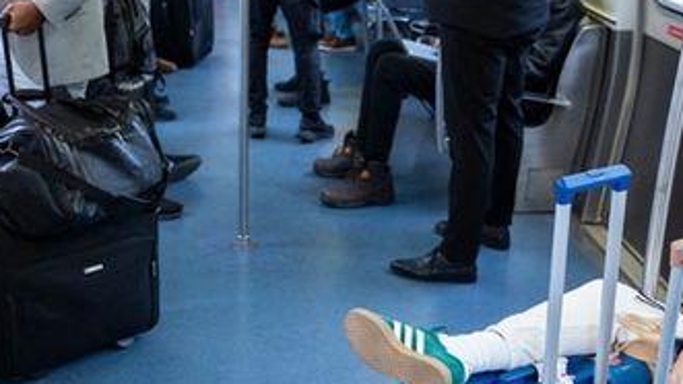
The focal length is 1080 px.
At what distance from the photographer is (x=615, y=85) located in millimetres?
5242

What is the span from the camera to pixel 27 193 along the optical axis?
11.0ft

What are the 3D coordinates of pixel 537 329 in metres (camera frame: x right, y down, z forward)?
(0.40, 0.28, 2.31)

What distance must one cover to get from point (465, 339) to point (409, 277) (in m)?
2.41

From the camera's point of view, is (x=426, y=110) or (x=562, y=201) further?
(x=426, y=110)

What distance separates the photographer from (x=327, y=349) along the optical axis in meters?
3.98

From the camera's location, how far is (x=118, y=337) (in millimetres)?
3809

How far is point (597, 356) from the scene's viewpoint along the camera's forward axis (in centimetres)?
211

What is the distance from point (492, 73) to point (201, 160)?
2267mm

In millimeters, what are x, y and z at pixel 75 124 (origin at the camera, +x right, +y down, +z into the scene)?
(-893, -224, 3560)

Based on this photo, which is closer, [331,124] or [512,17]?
[512,17]

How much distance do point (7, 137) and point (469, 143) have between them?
180 cm

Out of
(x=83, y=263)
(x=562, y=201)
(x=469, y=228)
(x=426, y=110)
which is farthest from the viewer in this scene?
(x=426, y=110)

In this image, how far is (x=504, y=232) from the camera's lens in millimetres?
4966

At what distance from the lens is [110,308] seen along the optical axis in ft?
12.2

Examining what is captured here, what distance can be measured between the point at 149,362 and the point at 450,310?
123 centimetres

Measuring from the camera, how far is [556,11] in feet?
17.3

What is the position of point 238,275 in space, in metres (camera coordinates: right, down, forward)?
(-0.44, 0.35, 4.59)

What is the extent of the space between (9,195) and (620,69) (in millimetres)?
3071

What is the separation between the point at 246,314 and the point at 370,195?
1416 millimetres

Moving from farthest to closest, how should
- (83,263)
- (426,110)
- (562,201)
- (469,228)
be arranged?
1. (426,110)
2. (469,228)
3. (83,263)
4. (562,201)

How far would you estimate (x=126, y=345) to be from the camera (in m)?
3.90

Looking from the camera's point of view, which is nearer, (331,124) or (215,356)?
(215,356)
